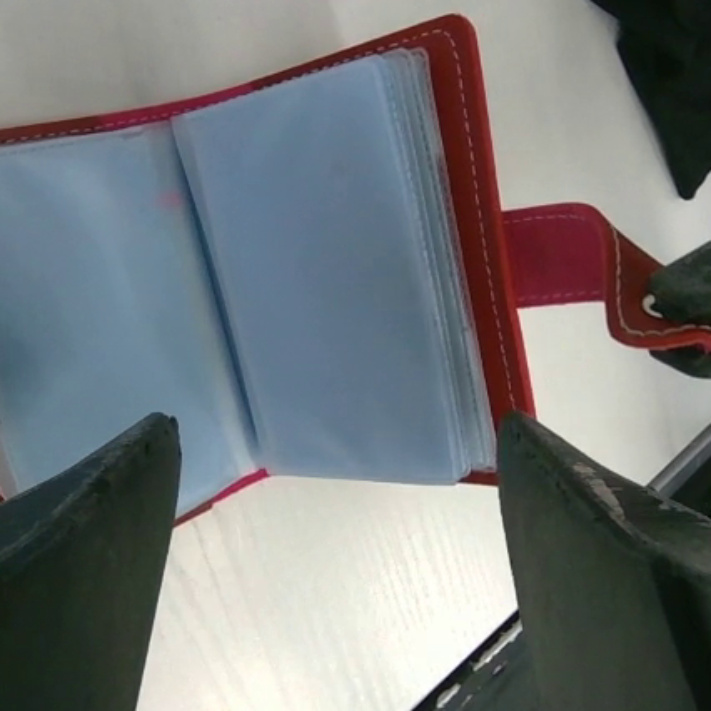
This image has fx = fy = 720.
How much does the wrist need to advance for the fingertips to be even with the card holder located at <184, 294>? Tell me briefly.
Roughly 4.4 centimetres.
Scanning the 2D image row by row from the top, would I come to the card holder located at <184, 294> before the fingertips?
Yes.
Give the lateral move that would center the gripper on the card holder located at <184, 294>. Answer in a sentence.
It's 3.8 centimetres to the left.
